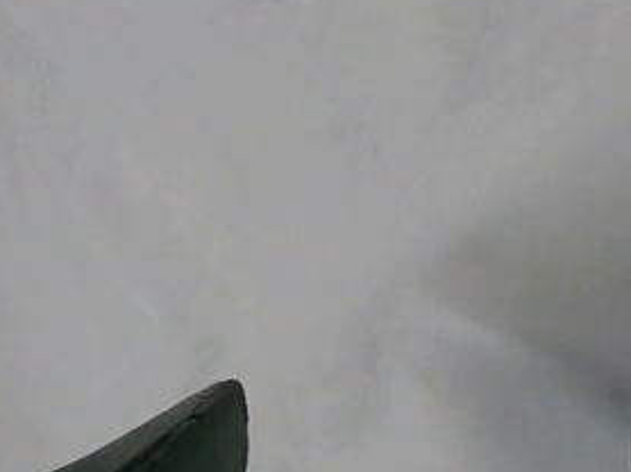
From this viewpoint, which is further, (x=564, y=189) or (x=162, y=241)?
(x=162, y=241)

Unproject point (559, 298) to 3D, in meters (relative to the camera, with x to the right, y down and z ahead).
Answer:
(0.045, 0.011, 0.160)

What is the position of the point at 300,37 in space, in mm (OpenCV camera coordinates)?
(-2, -39, 184)

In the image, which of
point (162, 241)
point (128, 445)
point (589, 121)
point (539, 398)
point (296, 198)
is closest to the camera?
point (128, 445)

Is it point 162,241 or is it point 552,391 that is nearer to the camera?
point 552,391

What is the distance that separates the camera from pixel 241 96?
19.8cm

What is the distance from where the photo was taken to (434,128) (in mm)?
168

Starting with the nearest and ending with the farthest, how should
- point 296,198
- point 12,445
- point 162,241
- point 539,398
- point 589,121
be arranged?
point 589,121 → point 539,398 → point 296,198 → point 162,241 → point 12,445

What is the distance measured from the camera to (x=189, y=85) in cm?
20.7

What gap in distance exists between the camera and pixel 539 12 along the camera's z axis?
0.149 metres

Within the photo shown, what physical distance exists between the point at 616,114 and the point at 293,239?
0.263ft

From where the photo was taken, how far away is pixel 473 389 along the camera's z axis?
17.9 cm

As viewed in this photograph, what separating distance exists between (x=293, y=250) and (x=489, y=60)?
0.065m

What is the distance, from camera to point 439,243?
0.174 m

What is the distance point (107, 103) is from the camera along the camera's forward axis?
0.226m

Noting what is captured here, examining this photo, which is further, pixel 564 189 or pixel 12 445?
pixel 12 445

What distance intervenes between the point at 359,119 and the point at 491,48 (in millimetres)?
33

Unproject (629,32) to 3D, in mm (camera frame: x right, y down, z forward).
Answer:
(50, -33, 140)

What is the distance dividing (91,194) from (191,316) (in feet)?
0.136

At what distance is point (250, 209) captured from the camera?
20.5 cm

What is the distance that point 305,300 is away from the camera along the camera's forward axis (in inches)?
7.96

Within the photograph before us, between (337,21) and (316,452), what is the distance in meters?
0.100
